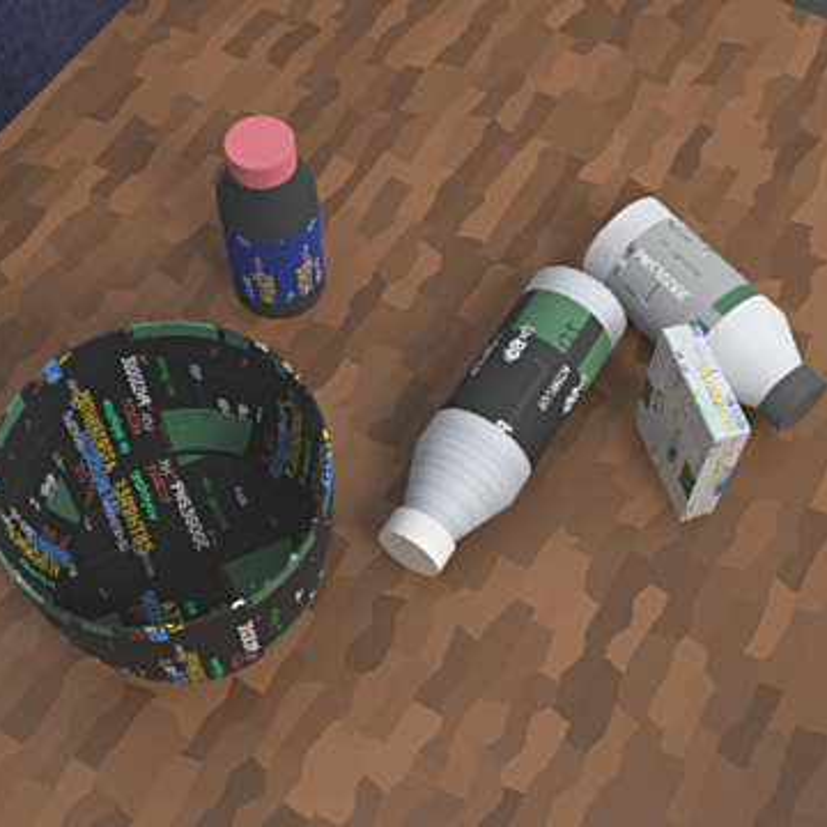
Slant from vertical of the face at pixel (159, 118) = 90°
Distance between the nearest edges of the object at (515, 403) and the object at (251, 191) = 9 centimeters
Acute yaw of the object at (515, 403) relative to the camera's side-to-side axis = 58°
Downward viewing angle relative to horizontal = 60°
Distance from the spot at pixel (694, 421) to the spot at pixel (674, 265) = 9 centimeters
